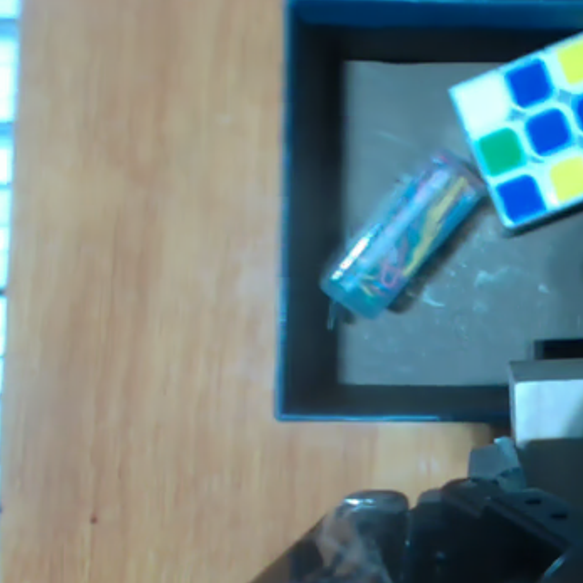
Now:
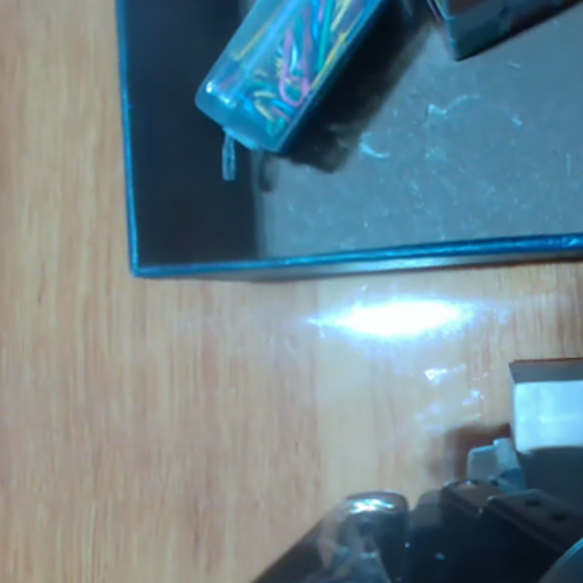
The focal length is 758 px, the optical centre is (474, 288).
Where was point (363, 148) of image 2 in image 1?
[425, 298]
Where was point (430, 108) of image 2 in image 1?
[480, 273]
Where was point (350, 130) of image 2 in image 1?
[417, 283]
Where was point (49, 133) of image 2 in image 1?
[182, 263]
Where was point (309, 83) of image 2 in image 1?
[402, 270]
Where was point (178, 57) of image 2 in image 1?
[307, 245]
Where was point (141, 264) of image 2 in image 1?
[284, 412]
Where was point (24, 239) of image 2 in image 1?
[155, 343]
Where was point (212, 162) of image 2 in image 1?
[319, 313]
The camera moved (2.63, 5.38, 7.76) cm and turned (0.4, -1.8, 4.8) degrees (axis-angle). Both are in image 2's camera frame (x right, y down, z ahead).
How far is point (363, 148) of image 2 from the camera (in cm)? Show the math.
Match in image 1: (425, 298)
Lens distortion: small
Corrected for the turn = (425, 298) rotated by (-0.4, 1.8, -4.8) degrees = (450, 306)
Disparity in y = 306 - 148 = 158 px
Pixels from centre = 306 - 288 = 18 px
Depth = (focal length * move down - pixels from centre * move ahead) / disparity = (758 * 5.38 - 18 * 7.76) / 158 = (4078.04 - 139.68) / 158 = 3938.36 / 158 = 24.9 cm
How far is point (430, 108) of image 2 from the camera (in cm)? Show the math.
Match in image 1: (480, 273)
Lens distortion: small
Corrected for the turn = (480, 273) rotated by (-0.4, 1.8, -4.8) degrees = (503, 277)
Disparity in y = 277 - 108 = 169 px
Pixels from centre = 277 - 288 = -11 px
Depth = (focal length * move down - pixels from centre * move ahead) / disparity = (758 * 5.38 - (-11) * 7.76) / 169 = (4078.04 - (-85.36)) / 169 = 4163.4 / 169 = 24.6 cm
